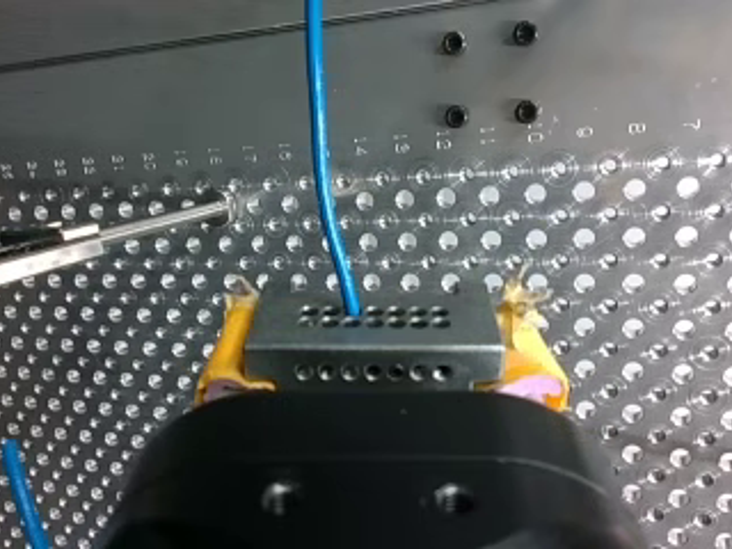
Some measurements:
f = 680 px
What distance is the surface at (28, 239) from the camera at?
24.0 centimetres.

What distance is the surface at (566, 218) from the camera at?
29.8 centimetres.

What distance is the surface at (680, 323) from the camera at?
29.2 centimetres.

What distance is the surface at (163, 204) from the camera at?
37.0 centimetres.

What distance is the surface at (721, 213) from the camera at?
27.7 centimetres.

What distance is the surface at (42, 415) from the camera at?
44.1 centimetres.

